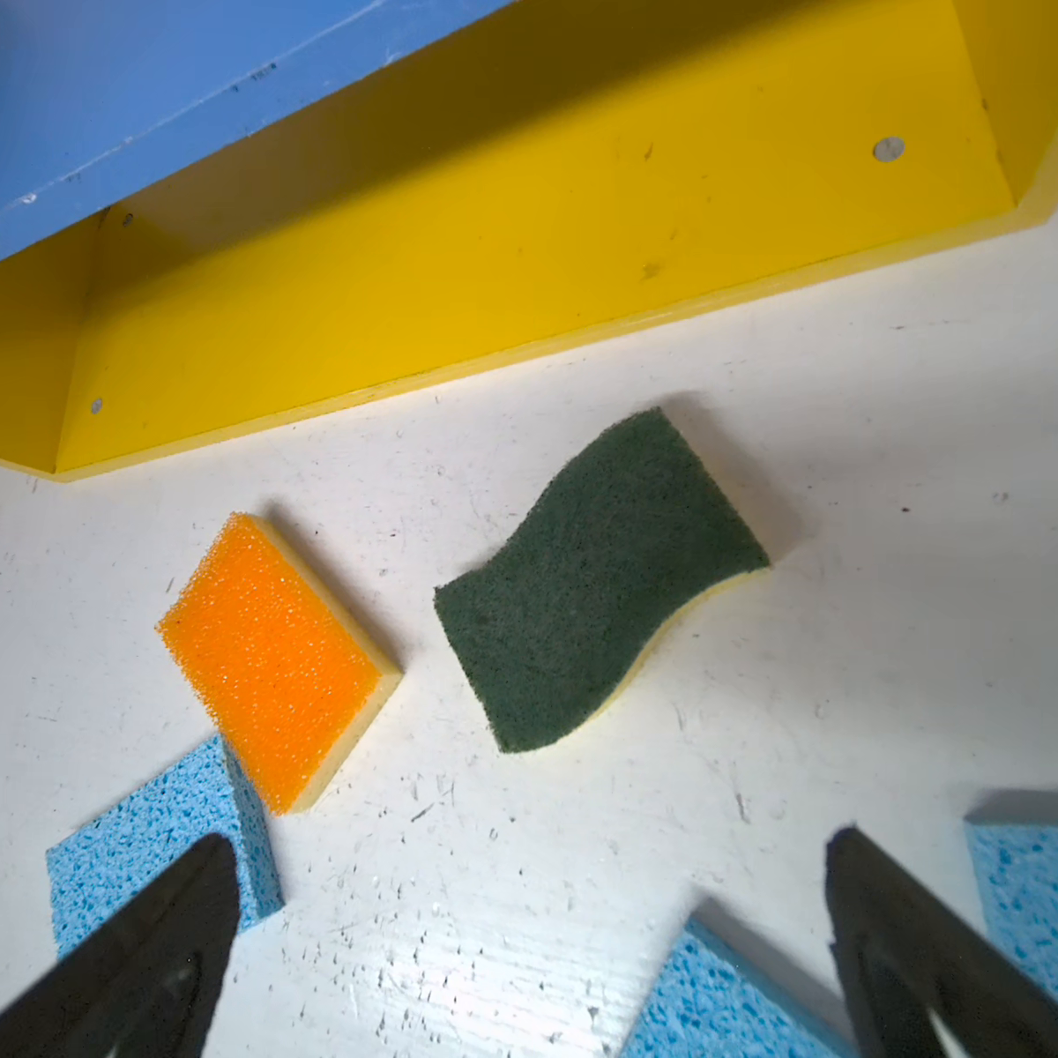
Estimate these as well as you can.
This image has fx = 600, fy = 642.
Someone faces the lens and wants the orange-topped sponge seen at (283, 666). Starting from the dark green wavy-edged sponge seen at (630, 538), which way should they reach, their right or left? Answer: Right
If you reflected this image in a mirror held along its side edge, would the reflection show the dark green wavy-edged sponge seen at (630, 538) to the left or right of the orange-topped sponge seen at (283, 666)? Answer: Left
